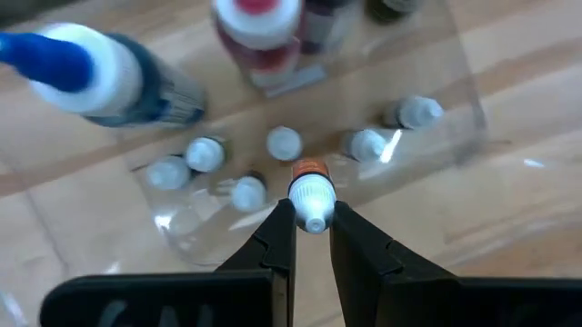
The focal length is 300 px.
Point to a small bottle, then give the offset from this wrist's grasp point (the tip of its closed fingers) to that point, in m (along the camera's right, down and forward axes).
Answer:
(312, 196), offset (-0.004, -0.009, -0.008)

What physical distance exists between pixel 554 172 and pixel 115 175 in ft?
0.974

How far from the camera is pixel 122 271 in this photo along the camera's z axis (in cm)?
19.7

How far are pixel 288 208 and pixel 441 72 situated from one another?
0.156 m

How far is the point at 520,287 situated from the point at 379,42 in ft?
0.590

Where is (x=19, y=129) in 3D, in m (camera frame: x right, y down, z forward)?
(-0.172, -0.023, 0.183)

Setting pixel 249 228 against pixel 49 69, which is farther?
pixel 249 228

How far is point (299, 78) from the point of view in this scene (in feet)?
0.613

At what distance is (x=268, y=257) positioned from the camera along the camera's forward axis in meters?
0.065

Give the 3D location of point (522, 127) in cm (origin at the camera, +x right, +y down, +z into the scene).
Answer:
(15.6, -2.6, 19.8)

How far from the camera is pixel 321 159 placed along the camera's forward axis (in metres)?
0.194

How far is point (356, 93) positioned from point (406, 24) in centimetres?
5.3

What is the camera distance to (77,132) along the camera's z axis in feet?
0.607

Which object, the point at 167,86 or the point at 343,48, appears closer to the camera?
the point at 167,86

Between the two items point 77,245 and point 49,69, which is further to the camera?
point 77,245

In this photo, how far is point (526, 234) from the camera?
0.207 m

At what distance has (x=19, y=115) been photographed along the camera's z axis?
18.2cm

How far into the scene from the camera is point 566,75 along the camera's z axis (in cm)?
19.5

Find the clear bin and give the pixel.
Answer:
(455, 108)
